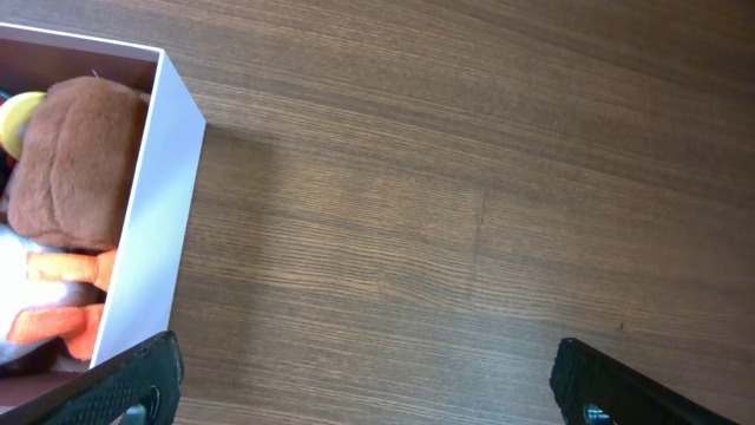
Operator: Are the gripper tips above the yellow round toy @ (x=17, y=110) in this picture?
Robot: no
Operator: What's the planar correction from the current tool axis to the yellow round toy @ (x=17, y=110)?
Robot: left: 22.5 cm, up: 3.0 cm
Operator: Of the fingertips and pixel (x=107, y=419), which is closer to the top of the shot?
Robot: the fingertips
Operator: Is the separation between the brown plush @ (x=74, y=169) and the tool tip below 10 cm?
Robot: no
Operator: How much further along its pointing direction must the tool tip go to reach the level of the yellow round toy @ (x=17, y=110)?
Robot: approximately 16.9 cm
